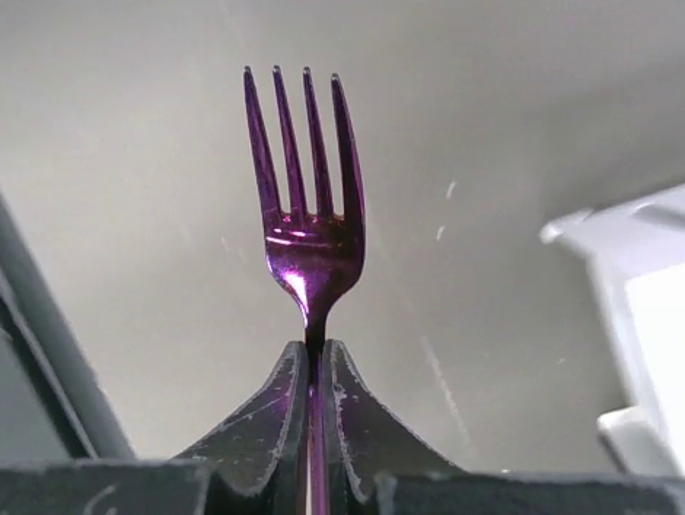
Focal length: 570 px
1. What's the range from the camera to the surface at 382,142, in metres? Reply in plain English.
The distance from the camera to the surface at 382,142 is 0.276 m.
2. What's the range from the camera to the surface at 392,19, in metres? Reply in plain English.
The distance from the camera to the surface at 392,19 is 0.266 m.
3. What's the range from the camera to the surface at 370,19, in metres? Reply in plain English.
The distance from the camera to the surface at 370,19 is 0.268 m.
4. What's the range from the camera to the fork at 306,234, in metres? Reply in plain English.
The distance from the camera to the fork at 306,234 is 0.132 m.
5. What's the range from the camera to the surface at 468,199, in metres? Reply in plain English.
The distance from the camera to the surface at 468,199 is 0.274 m.
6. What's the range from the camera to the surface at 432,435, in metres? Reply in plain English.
The distance from the camera to the surface at 432,435 is 0.297 m.
